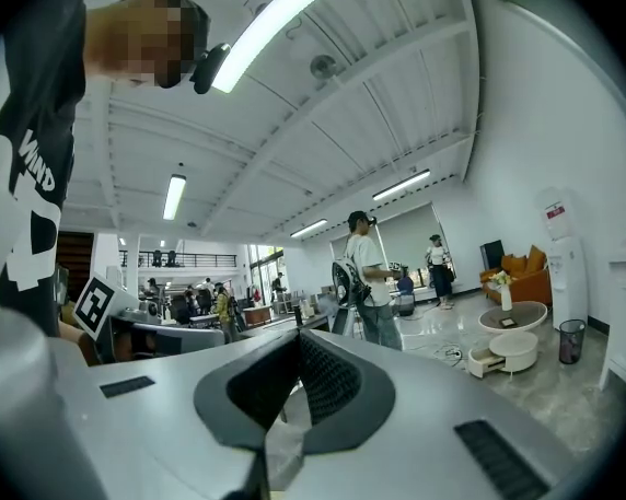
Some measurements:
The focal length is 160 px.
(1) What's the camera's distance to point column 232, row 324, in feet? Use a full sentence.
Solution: The distance between the camera and point column 232, row 324 comes out to 10.2 feet.
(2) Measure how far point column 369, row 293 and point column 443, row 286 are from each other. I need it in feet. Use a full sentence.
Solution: The distance of point column 369, row 293 from point column 443, row 286 is about 9.9 feet.
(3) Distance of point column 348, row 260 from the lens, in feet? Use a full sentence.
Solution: Point column 348, row 260 sits 4.6 feet from the camera.
